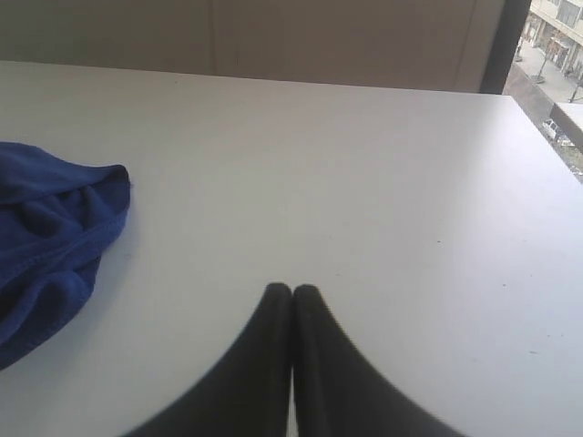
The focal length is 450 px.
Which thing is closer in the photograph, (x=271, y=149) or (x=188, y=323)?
(x=188, y=323)

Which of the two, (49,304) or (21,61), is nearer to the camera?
(49,304)

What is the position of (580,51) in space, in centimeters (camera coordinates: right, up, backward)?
(134.1, 68.3, -209.1)

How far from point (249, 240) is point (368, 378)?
0.328m

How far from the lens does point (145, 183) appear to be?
0.469m

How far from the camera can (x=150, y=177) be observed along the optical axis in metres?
0.479

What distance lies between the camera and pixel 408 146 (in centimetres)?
55.9

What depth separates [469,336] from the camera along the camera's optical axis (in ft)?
1.054

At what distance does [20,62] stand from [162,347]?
687 millimetres

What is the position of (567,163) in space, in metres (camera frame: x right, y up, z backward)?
(0.326, 0.042, -0.535)

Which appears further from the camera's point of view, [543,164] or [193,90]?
[193,90]

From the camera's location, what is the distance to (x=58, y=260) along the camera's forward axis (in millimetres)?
336

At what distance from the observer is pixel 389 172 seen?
50.4 cm

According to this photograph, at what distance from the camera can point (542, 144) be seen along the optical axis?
573 mm

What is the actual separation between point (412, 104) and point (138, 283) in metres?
0.483

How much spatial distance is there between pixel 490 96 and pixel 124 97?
555 millimetres

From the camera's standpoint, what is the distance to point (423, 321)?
13.02 inches

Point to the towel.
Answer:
[50,236]
